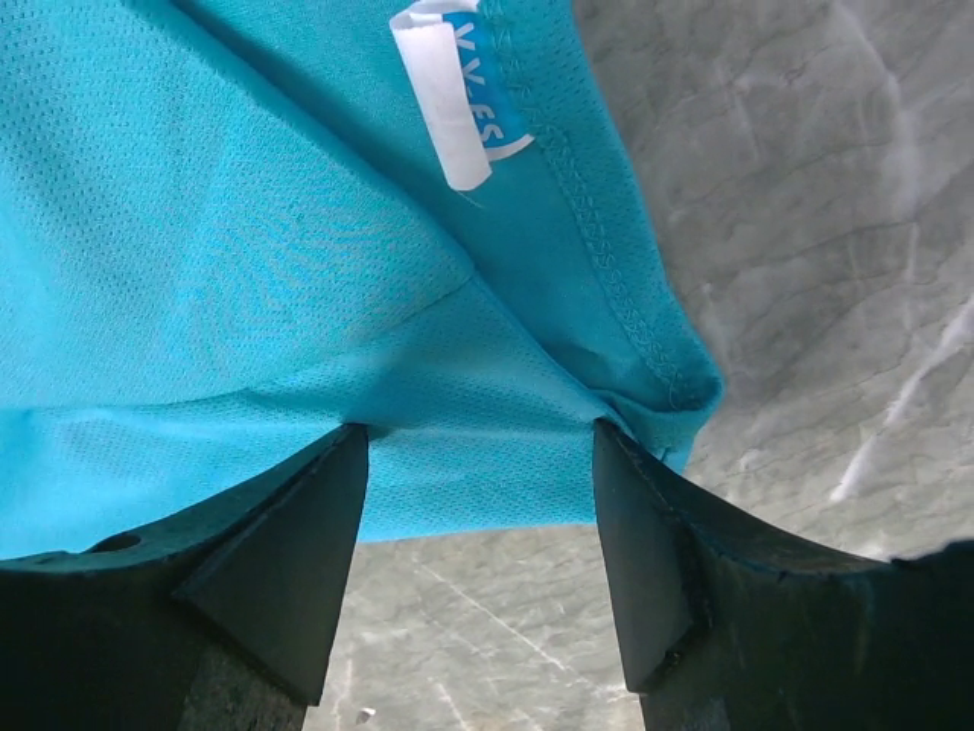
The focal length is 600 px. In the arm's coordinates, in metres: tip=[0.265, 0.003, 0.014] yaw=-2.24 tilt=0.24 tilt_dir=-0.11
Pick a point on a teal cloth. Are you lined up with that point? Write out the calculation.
Teal cloth: at (245, 262)
Spot straight below the gripper: (477, 437)
Offset right in the image ≈ -0.050 m
Offset up in the image ≈ 0.045 m
Image right, in the arm's axes = (cos(yaw), sin(yaw)) = (cos(-2.24), sin(-2.24)) = (-0.620, -0.784)
Image up, in the arm's axes = (-sin(yaw), cos(yaw)) = (0.784, -0.620)
Move = offset right × image right + offset up × image up = -0.050 × (-0.620, -0.784) + 0.045 × (0.784, -0.620) = (0.066, 0.011) m
Target = tip + move = (0.265, 0.003) + (0.066, 0.011) = (0.331, 0.014) m
Length of the move = √(0.066² + 0.011²) = 0.067 m
Lined up (within 0.02 m)? 0.067 ≥ 0.02, so no
